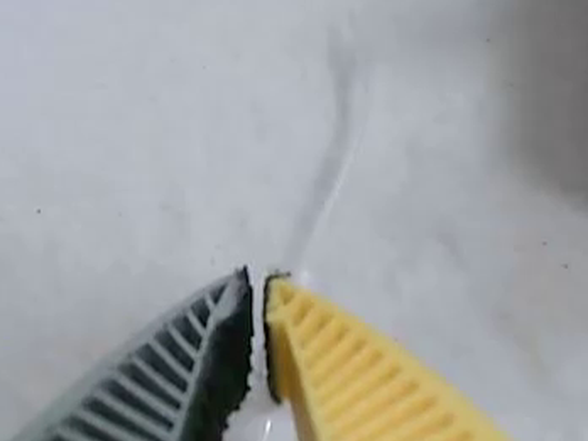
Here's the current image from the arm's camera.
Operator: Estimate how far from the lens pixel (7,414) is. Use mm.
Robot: around 213 mm
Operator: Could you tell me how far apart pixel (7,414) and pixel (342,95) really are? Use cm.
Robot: around 13.3 cm
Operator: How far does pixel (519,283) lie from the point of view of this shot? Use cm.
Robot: around 19.9 cm
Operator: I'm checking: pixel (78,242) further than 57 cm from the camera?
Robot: nope
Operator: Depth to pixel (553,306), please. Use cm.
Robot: around 19.5 cm
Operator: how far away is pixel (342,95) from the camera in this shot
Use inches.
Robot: around 9.5 in
